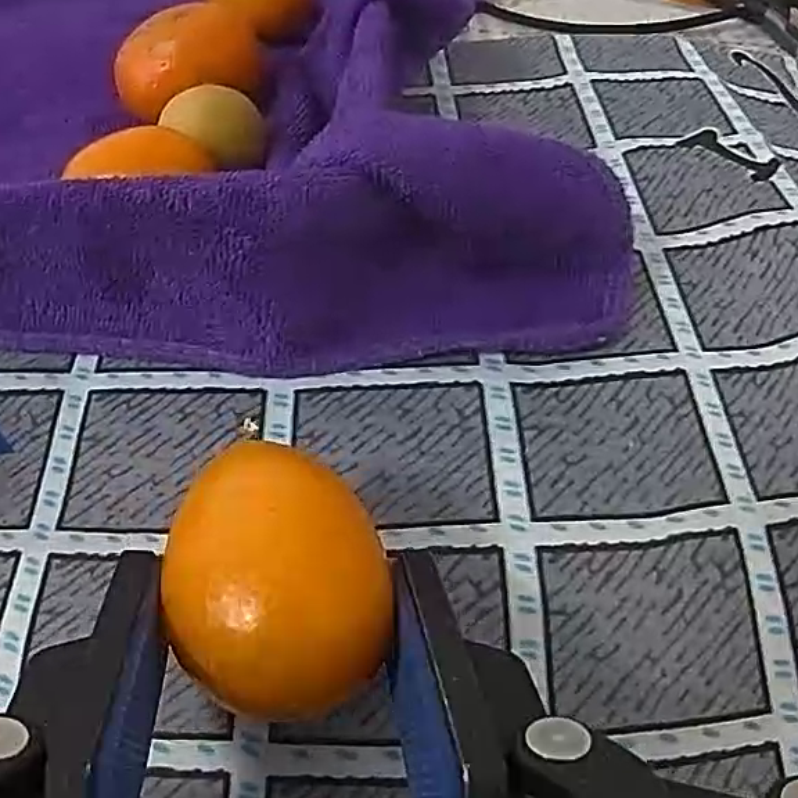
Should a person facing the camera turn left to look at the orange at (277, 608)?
No.
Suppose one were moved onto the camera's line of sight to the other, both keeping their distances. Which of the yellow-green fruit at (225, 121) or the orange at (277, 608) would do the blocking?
The orange.
